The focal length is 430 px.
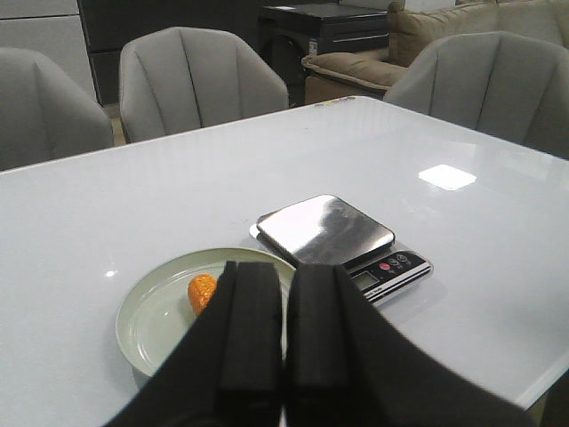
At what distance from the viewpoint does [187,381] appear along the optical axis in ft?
0.228

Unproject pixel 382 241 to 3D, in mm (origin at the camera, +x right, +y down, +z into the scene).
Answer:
(119, 58, 533)

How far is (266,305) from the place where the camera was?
9.4 centimetres

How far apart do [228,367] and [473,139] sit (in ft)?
3.117

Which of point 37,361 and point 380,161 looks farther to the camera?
point 380,161

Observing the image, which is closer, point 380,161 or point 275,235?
point 275,235

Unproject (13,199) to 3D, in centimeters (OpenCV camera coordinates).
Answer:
(-43.2, 0.9, 69.9)

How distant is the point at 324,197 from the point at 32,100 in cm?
77.5

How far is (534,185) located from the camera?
0.741 metres

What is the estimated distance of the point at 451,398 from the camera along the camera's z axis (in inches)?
2.48

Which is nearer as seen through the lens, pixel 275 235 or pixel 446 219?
pixel 275 235

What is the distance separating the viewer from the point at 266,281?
0.104 meters

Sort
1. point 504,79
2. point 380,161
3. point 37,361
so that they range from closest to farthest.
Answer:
point 37,361 → point 380,161 → point 504,79

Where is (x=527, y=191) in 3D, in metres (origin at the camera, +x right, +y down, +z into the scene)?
(0.398, -0.004, 0.722)

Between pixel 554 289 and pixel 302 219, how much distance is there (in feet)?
1.006

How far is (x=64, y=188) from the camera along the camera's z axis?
73.2cm

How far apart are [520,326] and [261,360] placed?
1.549 feet

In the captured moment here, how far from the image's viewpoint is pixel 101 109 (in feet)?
3.407

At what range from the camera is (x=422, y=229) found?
0.624 meters

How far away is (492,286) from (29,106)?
101.5 cm

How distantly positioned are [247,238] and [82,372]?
258mm

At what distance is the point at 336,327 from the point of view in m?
0.090

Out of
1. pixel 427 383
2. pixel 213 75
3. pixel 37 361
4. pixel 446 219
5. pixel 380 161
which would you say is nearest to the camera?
pixel 427 383
